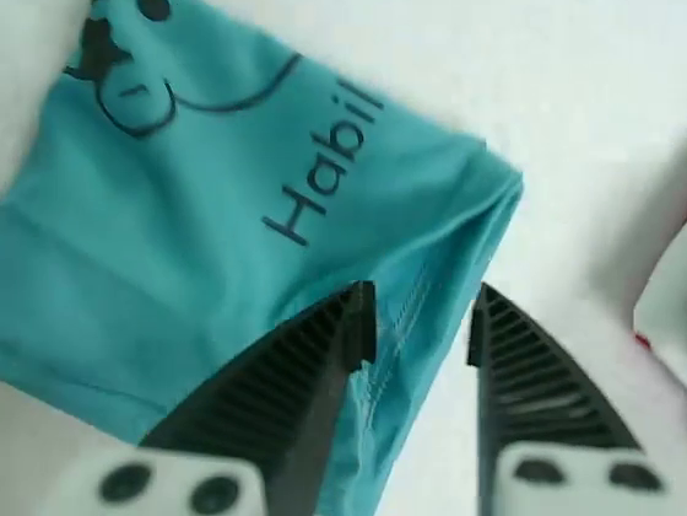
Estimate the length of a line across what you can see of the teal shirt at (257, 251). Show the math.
Actual span ≈ 17.5 cm
Opposite edges: (33, 145), (450, 342)
Span in pixels = sqrt((450 - 33)^2 + (342 - 145)^2) = 461 px
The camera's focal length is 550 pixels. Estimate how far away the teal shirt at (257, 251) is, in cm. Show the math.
Distance from the camera = focal length * actual span / span in pixels = 550 * 17.5 / 461 = 20.9 cm
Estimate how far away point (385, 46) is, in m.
0.231
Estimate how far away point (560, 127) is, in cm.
23.8
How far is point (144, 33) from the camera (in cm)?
21.1
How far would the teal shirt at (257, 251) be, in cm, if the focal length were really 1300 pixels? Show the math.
Distance from the camera = focal length * actual span / span in pixels = 1300 * 17.5 / 461 = 49.3 cm
